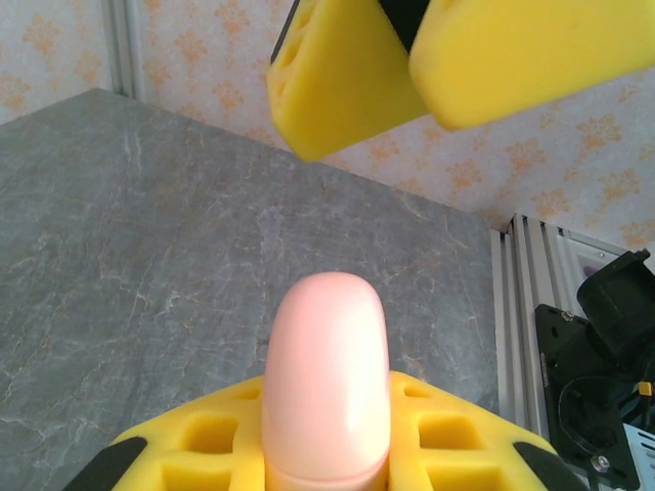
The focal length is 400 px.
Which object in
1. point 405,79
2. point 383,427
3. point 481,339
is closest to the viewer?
point 383,427

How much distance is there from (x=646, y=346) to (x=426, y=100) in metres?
0.362

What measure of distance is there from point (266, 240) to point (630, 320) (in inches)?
14.32

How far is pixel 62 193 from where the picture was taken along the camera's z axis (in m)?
0.477

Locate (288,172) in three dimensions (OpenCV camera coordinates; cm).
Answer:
(-5.3, -11.3, 61.5)

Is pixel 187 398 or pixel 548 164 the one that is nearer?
pixel 187 398

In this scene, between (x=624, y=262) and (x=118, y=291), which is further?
(x=118, y=291)

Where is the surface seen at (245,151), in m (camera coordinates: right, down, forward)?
(-0.122, -0.149, 0.634)

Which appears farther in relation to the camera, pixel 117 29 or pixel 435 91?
pixel 117 29

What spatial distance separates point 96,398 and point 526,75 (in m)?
0.354

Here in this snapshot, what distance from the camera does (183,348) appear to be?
14.11 inches

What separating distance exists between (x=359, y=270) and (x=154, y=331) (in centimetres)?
23.5

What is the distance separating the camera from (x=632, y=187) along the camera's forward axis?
588 millimetres

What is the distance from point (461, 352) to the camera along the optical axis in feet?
1.382

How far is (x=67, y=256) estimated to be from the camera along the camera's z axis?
40.8 cm

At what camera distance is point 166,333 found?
36.6 cm

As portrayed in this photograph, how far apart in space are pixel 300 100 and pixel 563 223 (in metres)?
0.672

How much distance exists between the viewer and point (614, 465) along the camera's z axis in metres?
0.352

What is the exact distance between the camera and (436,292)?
1.582 feet

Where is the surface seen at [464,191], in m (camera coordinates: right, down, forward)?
(0.236, -0.091, 0.671)

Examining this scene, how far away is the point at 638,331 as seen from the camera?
31.3 cm

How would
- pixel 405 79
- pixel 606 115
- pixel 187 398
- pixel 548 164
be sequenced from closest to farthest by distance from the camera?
pixel 405 79, pixel 187 398, pixel 606 115, pixel 548 164

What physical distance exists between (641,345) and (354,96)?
341mm
